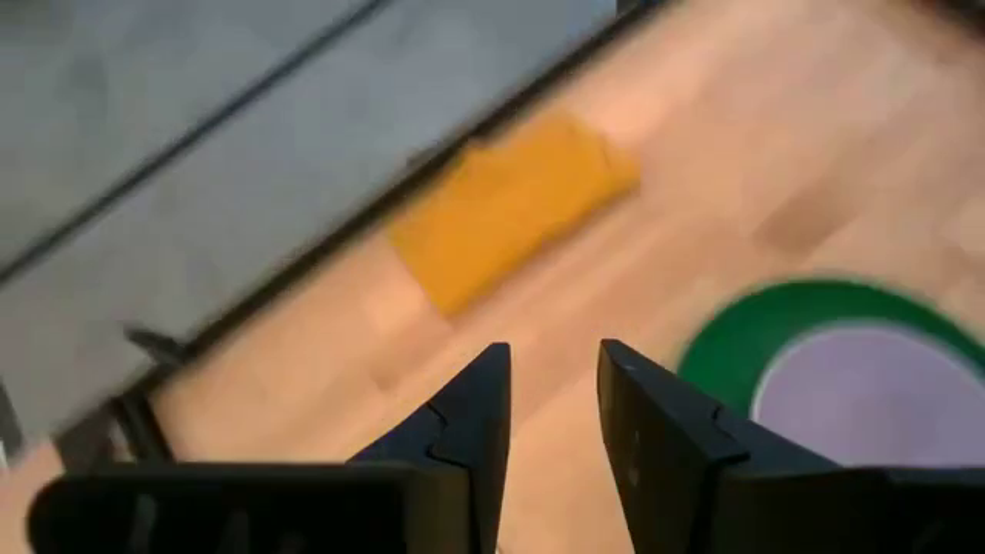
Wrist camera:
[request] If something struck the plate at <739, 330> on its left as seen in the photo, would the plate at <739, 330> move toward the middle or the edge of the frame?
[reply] the edge
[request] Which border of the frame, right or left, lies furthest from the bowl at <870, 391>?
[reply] left
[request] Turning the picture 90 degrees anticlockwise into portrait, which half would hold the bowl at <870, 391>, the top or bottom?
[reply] top
